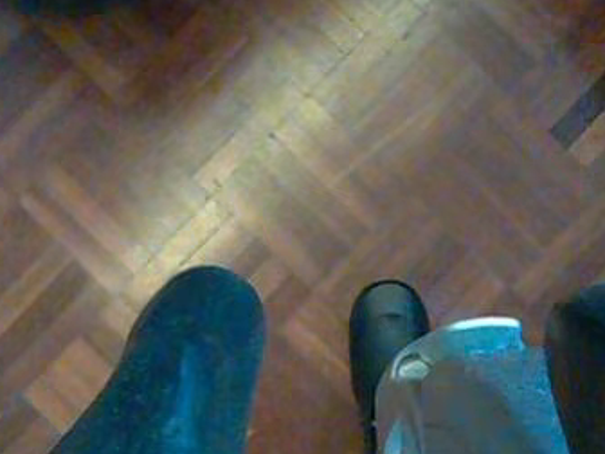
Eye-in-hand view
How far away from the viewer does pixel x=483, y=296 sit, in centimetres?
The depth of pixel x=483, y=296 is 63.8 cm.

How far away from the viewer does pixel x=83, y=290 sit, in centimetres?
The depth of pixel x=83, y=290 is 65.9 cm.

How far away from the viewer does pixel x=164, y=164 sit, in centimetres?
The depth of pixel x=164, y=164 is 66.2 cm.

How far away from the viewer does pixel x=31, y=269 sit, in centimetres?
The depth of pixel x=31, y=269 is 66.3 cm.

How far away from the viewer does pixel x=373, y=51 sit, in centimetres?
The depth of pixel x=373, y=51 is 65.8 cm.

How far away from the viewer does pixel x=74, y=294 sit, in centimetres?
The depth of pixel x=74, y=294 is 65.9 cm.

